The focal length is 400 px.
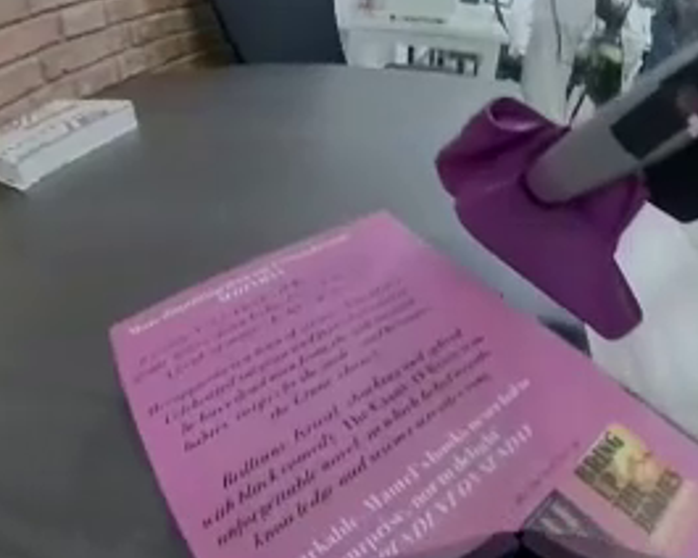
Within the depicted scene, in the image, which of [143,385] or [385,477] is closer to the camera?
[385,477]

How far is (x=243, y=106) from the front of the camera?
1.891 feet

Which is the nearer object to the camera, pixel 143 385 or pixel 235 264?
pixel 143 385

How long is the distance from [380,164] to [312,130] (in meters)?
0.128

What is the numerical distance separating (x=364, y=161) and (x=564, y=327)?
262 millimetres

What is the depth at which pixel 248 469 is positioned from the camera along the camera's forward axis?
0.132 metres

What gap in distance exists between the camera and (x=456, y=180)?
201mm

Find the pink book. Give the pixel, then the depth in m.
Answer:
(346, 385), 0.154 m

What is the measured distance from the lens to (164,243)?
31.2cm

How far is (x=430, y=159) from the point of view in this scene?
1.295 feet

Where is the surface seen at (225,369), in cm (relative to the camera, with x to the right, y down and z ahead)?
(-5.1, 3.5, 16.8)

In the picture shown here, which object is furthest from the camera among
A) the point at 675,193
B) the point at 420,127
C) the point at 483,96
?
the point at 483,96

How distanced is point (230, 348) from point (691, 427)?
1266 millimetres

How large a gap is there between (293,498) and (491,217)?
0.148m

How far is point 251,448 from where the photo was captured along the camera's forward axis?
138 millimetres

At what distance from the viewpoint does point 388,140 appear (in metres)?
0.438

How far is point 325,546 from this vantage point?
0.108 m

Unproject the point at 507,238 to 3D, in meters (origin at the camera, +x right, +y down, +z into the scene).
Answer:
(0.075, -0.022, 0.184)
